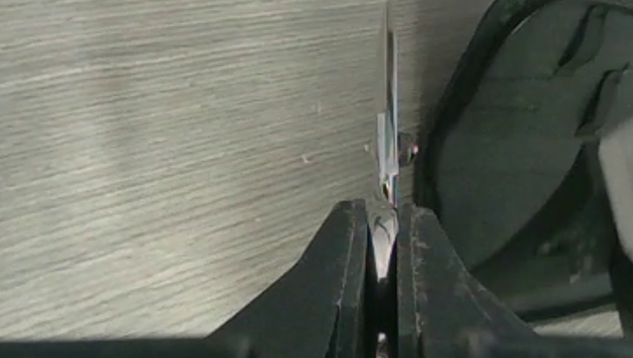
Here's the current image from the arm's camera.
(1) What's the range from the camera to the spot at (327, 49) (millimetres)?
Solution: 324
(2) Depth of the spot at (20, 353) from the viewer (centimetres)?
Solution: 3.6
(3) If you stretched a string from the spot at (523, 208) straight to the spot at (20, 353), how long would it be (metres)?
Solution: 0.383
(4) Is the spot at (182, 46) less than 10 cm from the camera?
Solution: Nope
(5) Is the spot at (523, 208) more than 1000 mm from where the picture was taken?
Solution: Nope
